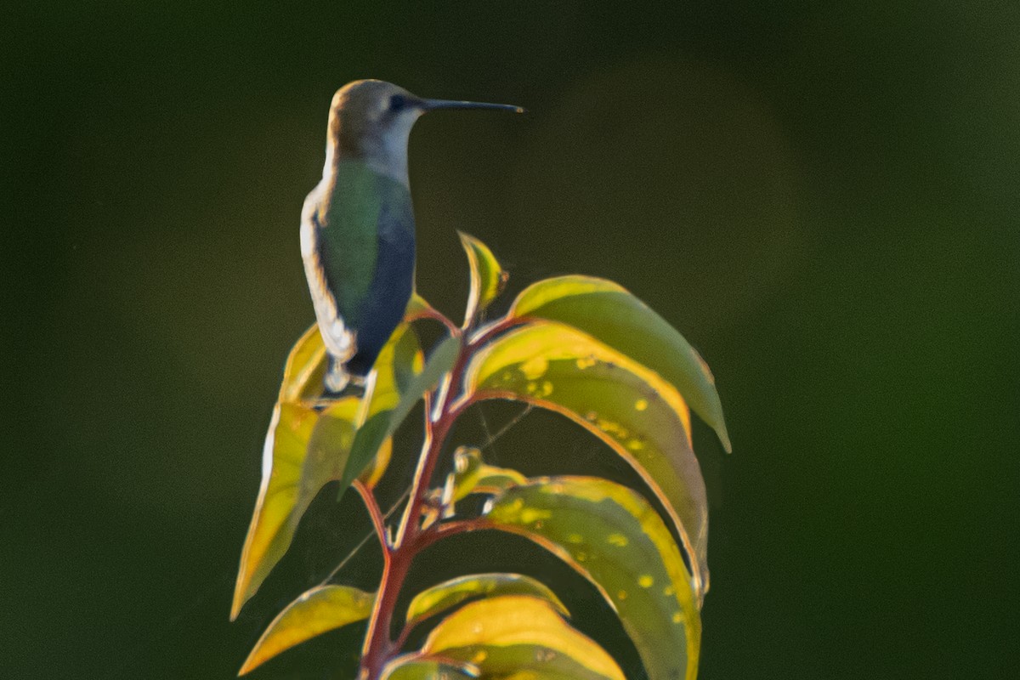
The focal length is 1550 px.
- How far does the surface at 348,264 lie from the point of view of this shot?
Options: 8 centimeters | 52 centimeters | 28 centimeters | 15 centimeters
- 28 centimeters
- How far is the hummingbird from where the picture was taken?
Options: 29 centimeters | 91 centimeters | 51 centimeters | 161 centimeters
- 29 centimeters
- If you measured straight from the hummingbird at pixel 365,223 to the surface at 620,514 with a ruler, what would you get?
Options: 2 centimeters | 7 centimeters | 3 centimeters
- 7 centimeters
